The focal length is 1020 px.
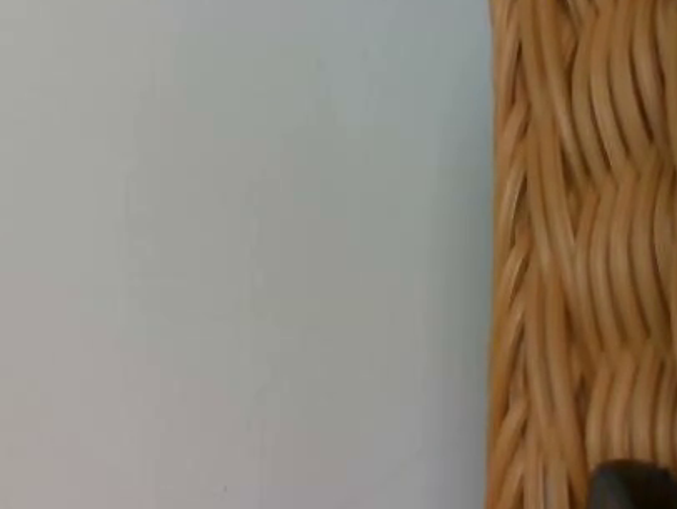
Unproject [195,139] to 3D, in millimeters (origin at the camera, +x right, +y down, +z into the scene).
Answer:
(-36, -29, 257)

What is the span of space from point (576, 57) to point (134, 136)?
137 millimetres

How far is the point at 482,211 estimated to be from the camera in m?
0.310

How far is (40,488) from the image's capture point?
21.7 cm

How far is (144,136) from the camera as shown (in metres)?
0.249

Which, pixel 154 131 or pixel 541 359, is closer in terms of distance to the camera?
pixel 541 359

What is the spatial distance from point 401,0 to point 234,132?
7.8 centimetres

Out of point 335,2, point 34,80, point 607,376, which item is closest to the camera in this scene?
point 607,376

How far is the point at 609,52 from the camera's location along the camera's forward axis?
5.19 inches

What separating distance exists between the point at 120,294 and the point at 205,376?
28 mm

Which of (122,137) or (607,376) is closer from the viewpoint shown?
(607,376)

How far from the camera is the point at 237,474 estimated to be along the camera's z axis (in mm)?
244

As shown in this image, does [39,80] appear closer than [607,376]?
No

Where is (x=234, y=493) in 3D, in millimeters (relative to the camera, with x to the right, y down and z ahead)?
(-25, 56, 242)

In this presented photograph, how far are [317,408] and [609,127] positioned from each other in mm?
148

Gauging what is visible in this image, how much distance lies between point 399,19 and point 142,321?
0.128m

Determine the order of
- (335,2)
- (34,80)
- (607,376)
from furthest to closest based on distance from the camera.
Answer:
(335,2) → (34,80) → (607,376)

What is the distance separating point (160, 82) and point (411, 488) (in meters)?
0.124

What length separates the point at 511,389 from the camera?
5.40 inches

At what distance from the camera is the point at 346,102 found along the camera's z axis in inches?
11.34

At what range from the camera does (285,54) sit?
0.916ft

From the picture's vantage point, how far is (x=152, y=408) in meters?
0.235

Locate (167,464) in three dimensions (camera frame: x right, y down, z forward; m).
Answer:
(-0.039, 0.048, 0.234)
